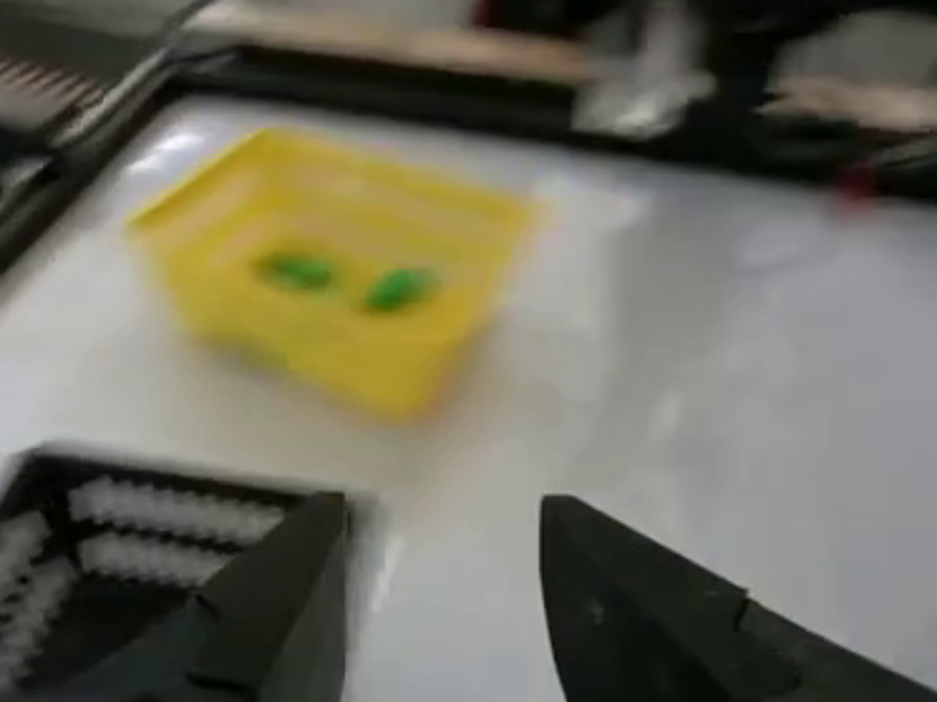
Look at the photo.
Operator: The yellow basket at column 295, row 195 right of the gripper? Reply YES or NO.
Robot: NO.
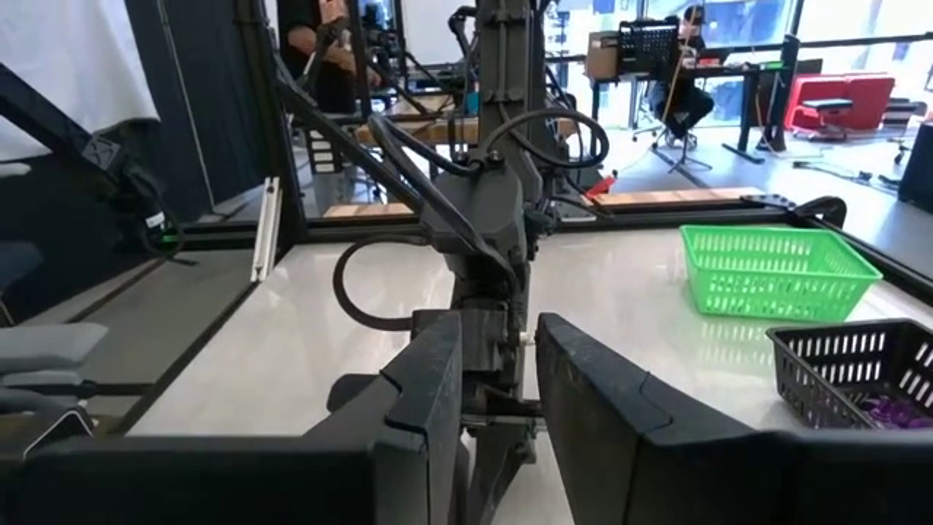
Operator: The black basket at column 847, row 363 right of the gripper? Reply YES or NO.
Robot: YES.
